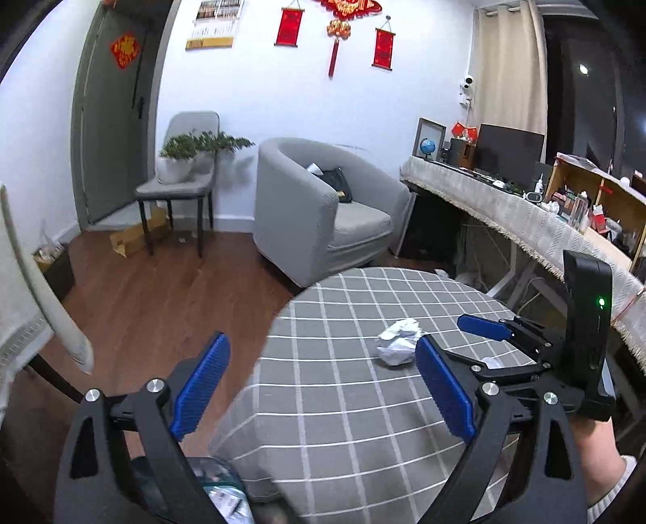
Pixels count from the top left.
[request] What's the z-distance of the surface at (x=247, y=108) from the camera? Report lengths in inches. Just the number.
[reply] 49.0
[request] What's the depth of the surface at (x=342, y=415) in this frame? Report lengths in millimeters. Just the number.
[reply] 200
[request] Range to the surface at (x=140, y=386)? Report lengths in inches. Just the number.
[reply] 23.5
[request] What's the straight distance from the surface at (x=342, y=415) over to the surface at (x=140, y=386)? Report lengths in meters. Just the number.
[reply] 0.786
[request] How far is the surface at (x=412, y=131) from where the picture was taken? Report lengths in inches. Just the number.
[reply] 58.1
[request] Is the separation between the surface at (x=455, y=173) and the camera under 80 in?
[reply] yes
